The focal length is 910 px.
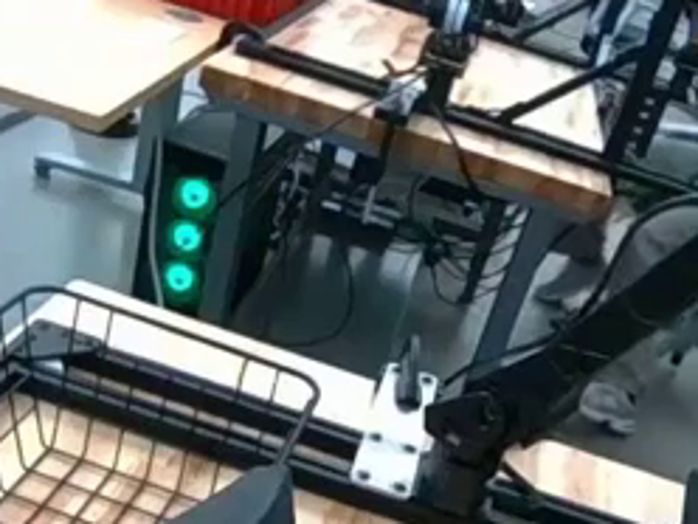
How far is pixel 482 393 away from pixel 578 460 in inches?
8.49

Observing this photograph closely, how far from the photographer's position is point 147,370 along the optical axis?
0.770 m

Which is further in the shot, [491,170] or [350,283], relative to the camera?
[350,283]

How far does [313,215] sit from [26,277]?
0.799 m

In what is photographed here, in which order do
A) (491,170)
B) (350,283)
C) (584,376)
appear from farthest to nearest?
(350,283)
(491,170)
(584,376)

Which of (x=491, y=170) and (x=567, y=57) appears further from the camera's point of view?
(x=567, y=57)

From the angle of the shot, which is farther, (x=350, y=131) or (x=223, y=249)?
(x=223, y=249)

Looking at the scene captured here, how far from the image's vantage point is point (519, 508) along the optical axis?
721 mm

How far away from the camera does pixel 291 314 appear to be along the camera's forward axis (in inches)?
99.95

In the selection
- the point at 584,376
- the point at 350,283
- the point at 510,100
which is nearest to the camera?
the point at 584,376

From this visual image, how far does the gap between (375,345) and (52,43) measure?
1.223 m

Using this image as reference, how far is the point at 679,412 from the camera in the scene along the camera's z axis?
8.689 ft

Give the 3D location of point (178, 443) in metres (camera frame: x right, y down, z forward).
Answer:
(-0.134, 0.145, 0.726)

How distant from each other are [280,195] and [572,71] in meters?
0.798

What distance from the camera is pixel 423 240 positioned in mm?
2764

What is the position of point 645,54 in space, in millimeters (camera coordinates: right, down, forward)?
(526, -364, 1616)

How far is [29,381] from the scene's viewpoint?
2.421 ft

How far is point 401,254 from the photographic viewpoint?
9.957ft

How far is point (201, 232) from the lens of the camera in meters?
2.273

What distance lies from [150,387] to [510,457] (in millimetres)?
322

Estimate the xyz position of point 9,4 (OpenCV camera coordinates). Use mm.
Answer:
(-598, -453, 1718)

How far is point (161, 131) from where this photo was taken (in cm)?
230.1

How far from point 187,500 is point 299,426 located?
3.92 inches
